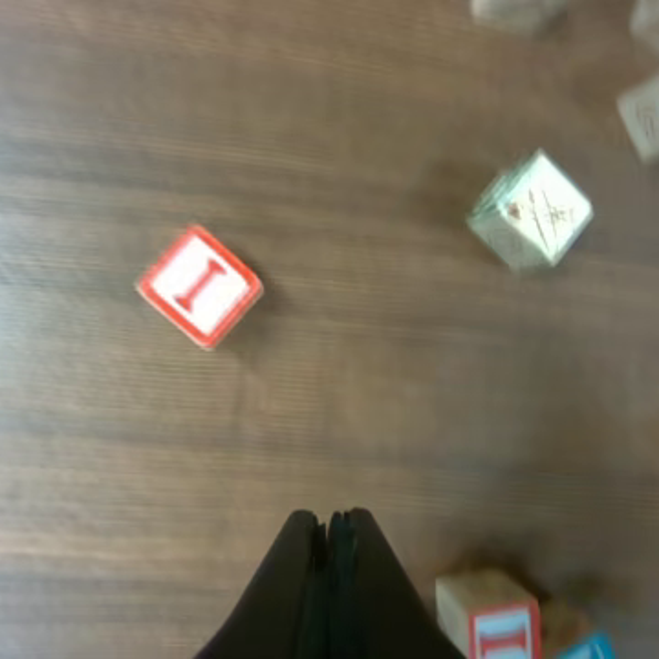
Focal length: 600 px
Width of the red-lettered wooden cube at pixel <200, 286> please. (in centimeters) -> I'd say 3.2 cm.
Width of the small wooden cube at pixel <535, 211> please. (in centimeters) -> I'd say 3.9 cm.
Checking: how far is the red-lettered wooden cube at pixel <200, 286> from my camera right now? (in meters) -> About 0.201 m from the camera.
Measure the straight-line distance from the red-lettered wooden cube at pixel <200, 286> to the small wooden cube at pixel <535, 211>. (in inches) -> About 5.0 in apart.
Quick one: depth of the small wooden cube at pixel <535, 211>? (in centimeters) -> The small wooden cube at pixel <535, 211> sits about 22.5 cm away.
